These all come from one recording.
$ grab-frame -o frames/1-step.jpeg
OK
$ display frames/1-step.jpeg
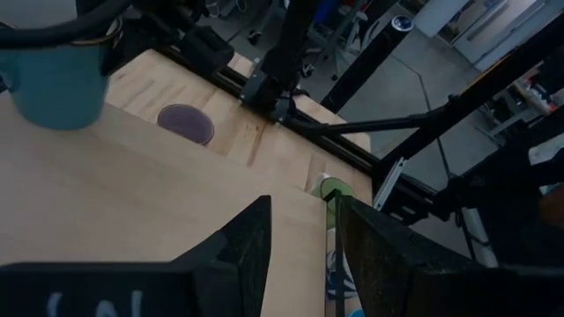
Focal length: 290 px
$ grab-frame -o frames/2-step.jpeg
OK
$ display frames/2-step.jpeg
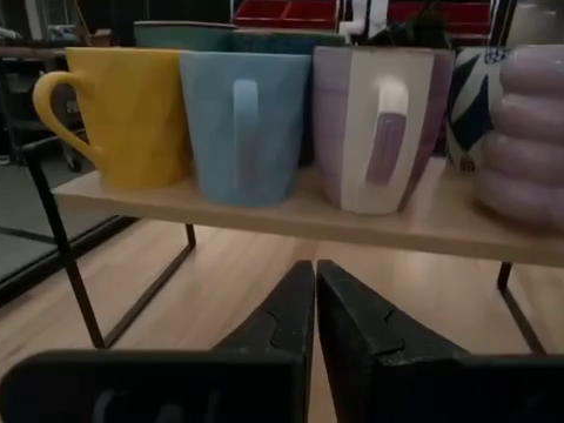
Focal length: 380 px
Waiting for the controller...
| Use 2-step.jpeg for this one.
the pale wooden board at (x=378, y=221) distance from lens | 9.6 inches |
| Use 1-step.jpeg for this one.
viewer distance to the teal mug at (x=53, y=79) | 9.4 inches |
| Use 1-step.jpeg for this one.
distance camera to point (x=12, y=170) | 9.9 inches |
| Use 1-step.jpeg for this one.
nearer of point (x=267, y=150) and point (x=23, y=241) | point (x=23, y=241) |
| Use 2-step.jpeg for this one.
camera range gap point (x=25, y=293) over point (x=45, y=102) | 6.4 inches |
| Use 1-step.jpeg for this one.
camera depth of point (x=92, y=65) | 9.8 inches |
